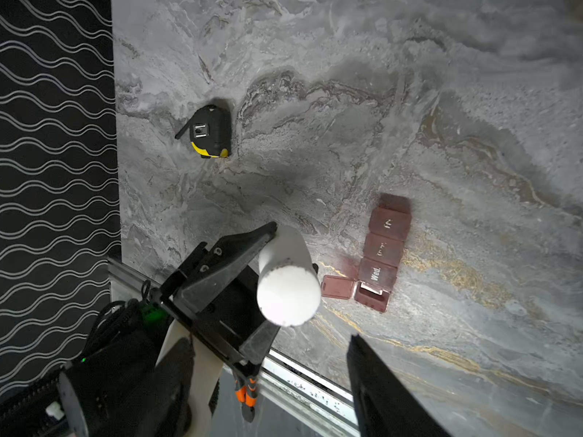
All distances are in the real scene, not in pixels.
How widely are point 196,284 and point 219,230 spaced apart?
0.27 meters

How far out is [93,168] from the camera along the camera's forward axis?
563 millimetres

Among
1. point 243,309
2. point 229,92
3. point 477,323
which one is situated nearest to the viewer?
point 243,309

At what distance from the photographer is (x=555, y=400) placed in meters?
0.26

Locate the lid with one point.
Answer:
[337, 288]

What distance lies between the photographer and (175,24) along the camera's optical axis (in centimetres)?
40.6

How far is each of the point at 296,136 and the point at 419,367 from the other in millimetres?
310

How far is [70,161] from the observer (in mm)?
519

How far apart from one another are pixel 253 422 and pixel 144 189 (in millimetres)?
486

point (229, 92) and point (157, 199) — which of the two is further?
point (157, 199)

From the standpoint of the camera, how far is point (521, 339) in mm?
263

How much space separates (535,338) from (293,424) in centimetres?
34.1

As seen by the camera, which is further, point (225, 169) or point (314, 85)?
point (225, 169)

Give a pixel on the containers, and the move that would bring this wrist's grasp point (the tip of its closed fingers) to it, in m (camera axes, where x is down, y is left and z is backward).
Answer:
[383, 250], offset (-0.015, -0.111, -0.190)

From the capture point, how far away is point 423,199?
28.1cm

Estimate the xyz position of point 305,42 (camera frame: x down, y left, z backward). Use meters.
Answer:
(-0.213, -0.017, -0.311)

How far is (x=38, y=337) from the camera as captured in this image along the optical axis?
0.52 meters

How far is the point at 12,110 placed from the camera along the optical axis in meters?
0.42

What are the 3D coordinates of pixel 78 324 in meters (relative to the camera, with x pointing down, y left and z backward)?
(0.256, 0.553, -0.593)
